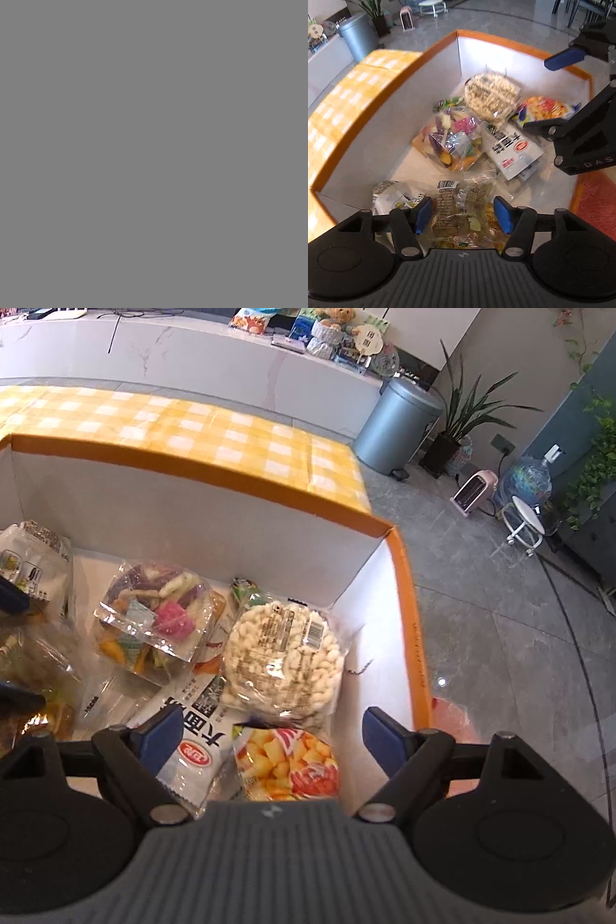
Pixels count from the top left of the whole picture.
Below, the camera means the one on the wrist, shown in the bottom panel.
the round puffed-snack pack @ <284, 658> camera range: 9.1 in
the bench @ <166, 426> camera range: 15.8 in
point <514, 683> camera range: 42.5 in
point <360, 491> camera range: 18.9 in
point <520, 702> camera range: 41.2 in
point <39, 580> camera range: 7.1 in
